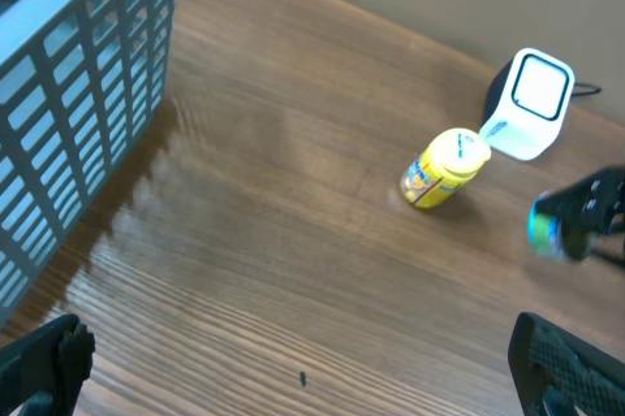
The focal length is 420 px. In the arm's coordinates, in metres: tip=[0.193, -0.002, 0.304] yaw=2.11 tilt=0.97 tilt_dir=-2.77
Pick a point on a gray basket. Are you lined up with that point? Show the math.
Gray basket: at (26, 33)
Where the gripper would land if it went straight down: (212, 395)
Error right in the picture ≈ -0.108 m
Error up in the picture ≈ 0.127 m
Picture right, in the arm's axes = (cos(yaw), sin(yaw)) = (cos(2.11), sin(2.11)) = (-0.513, 0.858)
Picture up, in the arm's axes = (-sin(yaw), cos(yaw)) = (-0.858, -0.513)
Move = error right × picture right + error up × picture up = -0.108 × (-0.513, 0.858) + 0.127 × (-0.858, -0.513) = (-0.054, -0.158) m
New position = tip + move = (0.193, -0.002) + (-0.054, -0.158) = (0.139, -0.160) m
Distance to move = √((-0.054)² + (-0.158)²) = 0.167 m
Lined up (within 0.02 m)? 0.167 ≥ 0.02, so no
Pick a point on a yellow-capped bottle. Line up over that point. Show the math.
Yellow-capped bottle: at (445, 167)
Where the gripper would land if it went straight down: (212, 395)
Error right in the picture ≈ 0.207 m
Error up in the picture ≈ 0.210 m
Picture right, in the arm's axes = (cos(yaw), sin(yaw)) = (cos(2.11), sin(2.11)) = (-0.513, 0.858)
Picture up, in the arm's axes = (-sin(yaw), cos(yaw)) = (-0.858, -0.513)
Move = error right × picture right + error up × picture up = 0.207 × (-0.513, 0.858) + 0.210 × (-0.858, -0.513) = (-0.286, 0.070) m
New position = tip + move = (0.193, -0.002) + (-0.286, 0.070) = (-0.093, 0.068) m
Distance to move = √((-0.286)² + 0.070²) = 0.294 m
Lined up to begin with (within 0.02 m)? 0.294 ≥ 0.02, so no
